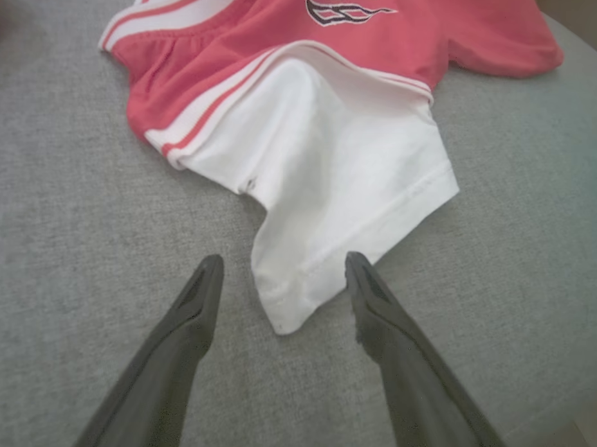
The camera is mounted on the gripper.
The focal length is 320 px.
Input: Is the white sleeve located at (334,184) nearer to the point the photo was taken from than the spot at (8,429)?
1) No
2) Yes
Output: 1
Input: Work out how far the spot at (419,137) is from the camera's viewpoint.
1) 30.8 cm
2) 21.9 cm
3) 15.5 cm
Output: 3
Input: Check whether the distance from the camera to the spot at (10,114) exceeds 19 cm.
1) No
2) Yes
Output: 1
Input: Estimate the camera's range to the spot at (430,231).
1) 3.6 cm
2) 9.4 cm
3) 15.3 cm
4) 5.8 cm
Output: 3
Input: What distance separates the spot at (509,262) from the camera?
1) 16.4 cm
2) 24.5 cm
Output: 1
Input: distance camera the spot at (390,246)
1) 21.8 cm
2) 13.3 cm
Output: 2
